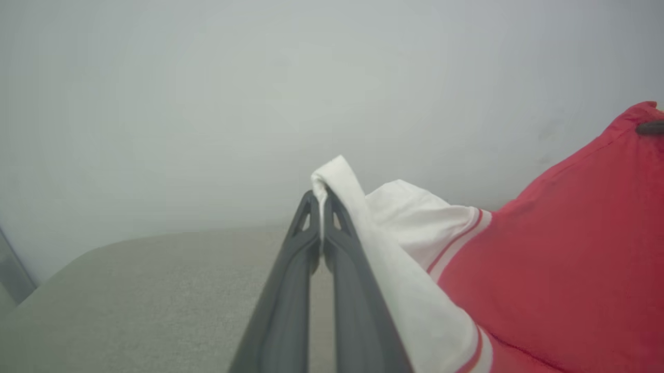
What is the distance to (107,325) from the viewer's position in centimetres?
28.0

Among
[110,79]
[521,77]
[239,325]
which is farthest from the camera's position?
[521,77]

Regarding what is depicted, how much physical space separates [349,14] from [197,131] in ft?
1.40

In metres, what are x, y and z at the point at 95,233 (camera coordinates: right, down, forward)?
(-0.619, 0.146, 0.634)

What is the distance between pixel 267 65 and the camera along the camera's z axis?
1.788 feet

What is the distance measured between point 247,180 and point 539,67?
0.81 metres

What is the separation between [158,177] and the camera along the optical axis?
0.60m

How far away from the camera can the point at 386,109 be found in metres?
0.62

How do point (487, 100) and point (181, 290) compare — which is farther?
point (487, 100)

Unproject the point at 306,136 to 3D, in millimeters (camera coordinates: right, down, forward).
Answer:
(-60, -101, 612)

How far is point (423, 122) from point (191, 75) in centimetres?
54.9

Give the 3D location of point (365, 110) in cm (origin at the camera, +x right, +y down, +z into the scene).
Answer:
(8.3, -16.4, 61.1)

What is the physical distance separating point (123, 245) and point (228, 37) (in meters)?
0.45

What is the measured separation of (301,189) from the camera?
65.7cm

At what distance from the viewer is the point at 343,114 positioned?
1.988 feet

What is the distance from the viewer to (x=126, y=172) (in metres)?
0.59

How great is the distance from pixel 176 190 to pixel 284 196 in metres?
0.27

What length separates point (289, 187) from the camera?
0.65 metres

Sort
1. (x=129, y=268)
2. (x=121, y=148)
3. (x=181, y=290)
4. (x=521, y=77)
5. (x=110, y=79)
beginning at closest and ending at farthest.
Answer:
(x=181, y=290), (x=129, y=268), (x=110, y=79), (x=121, y=148), (x=521, y=77)

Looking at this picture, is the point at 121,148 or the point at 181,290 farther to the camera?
the point at 121,148

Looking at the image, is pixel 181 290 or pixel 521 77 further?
pixel 521 77

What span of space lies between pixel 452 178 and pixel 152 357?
2.389 feet

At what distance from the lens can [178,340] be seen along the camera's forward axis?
0.26 metres
